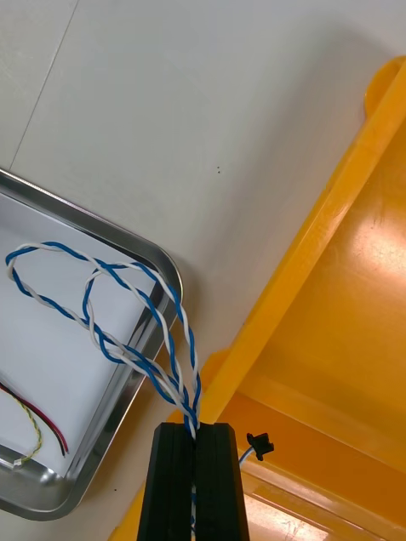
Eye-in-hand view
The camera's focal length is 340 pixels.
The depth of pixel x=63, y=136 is 244 mm.
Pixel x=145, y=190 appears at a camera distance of 254 mm.
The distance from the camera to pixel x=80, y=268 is 260 mm.
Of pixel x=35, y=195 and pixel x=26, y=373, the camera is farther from pixel x=26, y=373.
